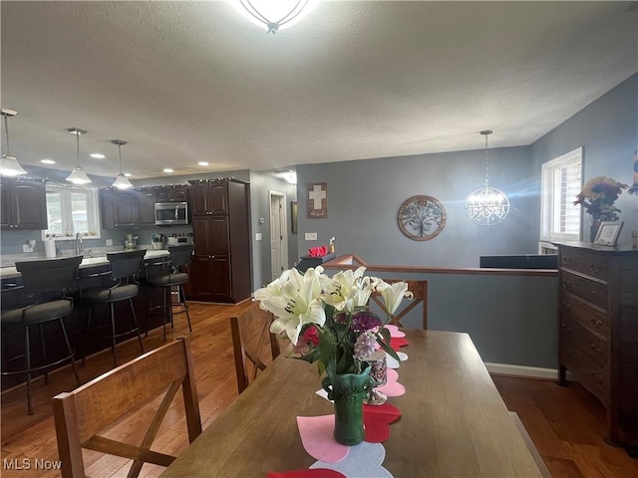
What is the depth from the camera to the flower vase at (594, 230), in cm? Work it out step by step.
Opposite edges: (598, 219), (590, 241)
Real size across the line of sight ≈ 18.4 cm
Apparent size = √((598 - 590)² + (241 - 219)²) = 23 px
Focal length ≈ 300 px
Depth = focal length · real size / apparent size = 300 · 18.4 / 23 = 240.0 cm
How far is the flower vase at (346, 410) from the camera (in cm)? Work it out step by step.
Opposite edges: (340, 373), (357, 445)
Real size across the line of sight ≈ 19.6 cm
Apparent size = √((357 - 340)² + (445 - 373)²) = 74 px
Depth = focal length · real size / apparent size = 300 · 19.6 / 74 = 79.5 cm
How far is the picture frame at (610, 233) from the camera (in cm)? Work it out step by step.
Opposite edges: (593, 243), (623, 222)
Real size across the line of sight ≈ 24.9 cm
Apparent size = √((623 - 593)² + (243 - 222)²) = 37 px
Depth = focal length · real size / apparent size = 300 · 24.9 / 37 = 201.9 cm
